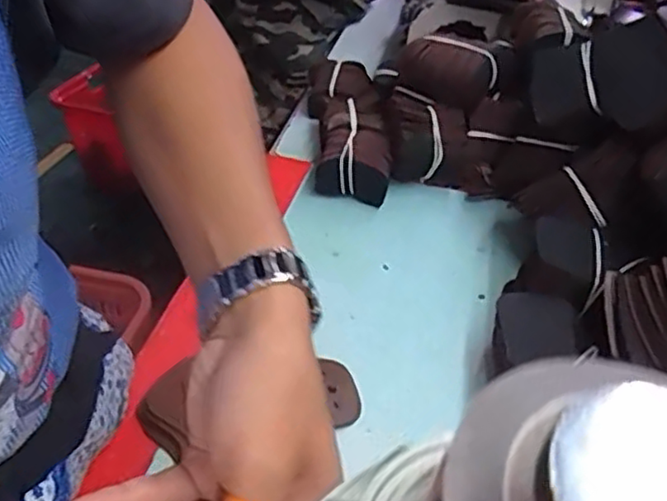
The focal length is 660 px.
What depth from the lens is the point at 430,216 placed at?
71.9 centimetres

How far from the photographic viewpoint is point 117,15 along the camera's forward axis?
30.1 centimetres

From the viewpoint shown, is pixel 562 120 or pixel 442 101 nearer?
pixel 562 120

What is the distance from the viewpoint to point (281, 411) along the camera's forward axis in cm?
25.0

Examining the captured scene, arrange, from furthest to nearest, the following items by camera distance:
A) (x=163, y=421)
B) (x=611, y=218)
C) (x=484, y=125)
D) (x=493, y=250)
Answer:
(x=484, y=125) > (x=493, y=250) > (x=611, y=218) > (x=163, y=421)

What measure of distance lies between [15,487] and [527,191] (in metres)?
0.524

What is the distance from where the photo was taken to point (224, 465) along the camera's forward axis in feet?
0.803

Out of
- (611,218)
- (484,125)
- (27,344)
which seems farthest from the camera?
(484,125)

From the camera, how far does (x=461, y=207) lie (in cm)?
73.5

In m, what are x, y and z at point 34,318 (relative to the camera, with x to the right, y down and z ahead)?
(-0.148, 0.034, 0.329)

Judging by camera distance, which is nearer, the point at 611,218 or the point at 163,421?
the point at 163,421

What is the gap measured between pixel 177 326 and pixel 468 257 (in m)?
0.296

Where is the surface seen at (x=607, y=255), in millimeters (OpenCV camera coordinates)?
(229, 4, 551)

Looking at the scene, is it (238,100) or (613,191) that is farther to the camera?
(613,191)

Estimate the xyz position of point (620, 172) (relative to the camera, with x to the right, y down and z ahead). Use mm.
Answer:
(246, -67, 567)

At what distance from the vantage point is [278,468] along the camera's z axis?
241mm

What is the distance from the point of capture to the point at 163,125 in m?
0.336

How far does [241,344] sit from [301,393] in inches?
1.30

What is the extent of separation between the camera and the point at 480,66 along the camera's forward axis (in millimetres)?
736

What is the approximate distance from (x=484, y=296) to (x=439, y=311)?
0.157ft

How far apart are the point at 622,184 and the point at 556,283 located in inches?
4.05

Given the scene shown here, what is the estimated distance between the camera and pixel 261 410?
248 millimetres

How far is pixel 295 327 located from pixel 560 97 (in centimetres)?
43.9
